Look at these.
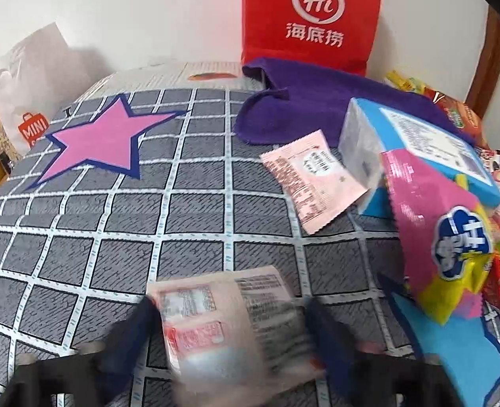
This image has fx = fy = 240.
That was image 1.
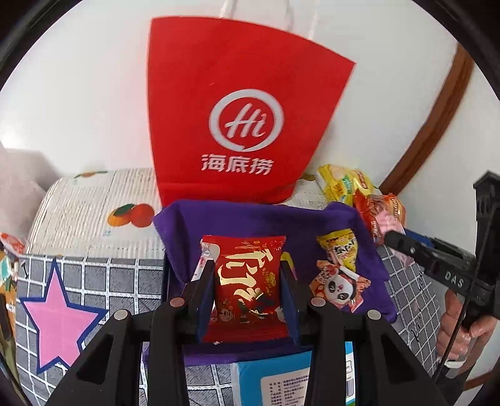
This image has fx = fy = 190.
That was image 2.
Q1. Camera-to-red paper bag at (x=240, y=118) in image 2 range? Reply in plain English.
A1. Depth: 19.5 cm.

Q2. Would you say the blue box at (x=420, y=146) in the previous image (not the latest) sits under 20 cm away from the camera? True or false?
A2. true

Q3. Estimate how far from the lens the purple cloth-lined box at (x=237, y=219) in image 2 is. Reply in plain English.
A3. I'd estimate 28.0 cm.

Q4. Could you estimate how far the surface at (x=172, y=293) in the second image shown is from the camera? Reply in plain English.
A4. 19.8 cm, roughly.

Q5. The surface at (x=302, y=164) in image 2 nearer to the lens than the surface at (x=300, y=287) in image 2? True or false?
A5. false

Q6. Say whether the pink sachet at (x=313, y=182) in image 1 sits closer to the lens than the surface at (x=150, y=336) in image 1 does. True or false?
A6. false

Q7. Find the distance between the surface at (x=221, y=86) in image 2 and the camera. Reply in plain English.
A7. 16.0 cm.

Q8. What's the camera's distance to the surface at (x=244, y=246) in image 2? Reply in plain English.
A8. Roughly 11.3 cm.

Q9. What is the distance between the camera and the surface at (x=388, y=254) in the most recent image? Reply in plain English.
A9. It's roughly 33.4 cm from the lens.

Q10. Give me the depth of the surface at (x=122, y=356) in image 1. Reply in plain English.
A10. Its depth is about 6.1 cm.

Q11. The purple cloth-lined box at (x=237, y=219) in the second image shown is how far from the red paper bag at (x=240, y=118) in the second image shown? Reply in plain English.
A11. Roughly 14.1 cm.

